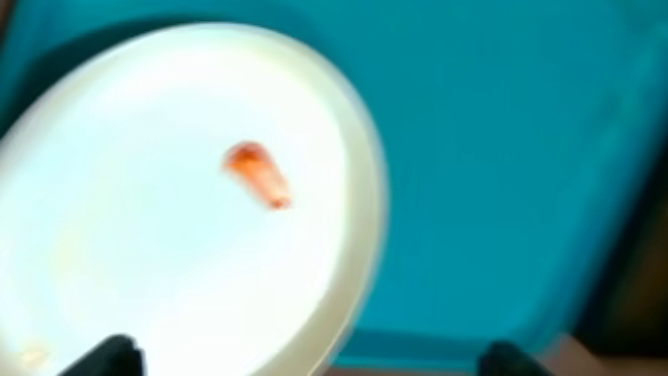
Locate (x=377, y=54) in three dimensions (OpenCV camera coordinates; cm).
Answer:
(2.0, -6.4, 30.2)

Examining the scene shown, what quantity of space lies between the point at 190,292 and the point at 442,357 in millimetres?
200

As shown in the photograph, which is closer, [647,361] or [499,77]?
[499,77]

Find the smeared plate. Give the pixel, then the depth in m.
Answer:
(170, 229), 0.266 m

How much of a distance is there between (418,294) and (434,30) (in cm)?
15.6

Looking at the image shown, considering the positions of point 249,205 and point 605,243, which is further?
point 605,243

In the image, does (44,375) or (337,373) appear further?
(337,373)

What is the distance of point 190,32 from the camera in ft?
0.756

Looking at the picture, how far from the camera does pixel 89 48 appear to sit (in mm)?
228

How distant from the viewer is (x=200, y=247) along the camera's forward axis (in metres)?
0.277

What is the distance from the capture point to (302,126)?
0.928 feet

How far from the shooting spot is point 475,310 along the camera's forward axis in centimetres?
42.2

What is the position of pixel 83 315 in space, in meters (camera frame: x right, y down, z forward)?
(-0.101, 0.051, 0.257)

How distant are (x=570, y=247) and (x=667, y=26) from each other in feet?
0.529

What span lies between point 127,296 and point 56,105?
0.088 meters

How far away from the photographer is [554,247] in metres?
0.445

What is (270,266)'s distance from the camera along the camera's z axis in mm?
303

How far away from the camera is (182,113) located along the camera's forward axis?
0.816ft
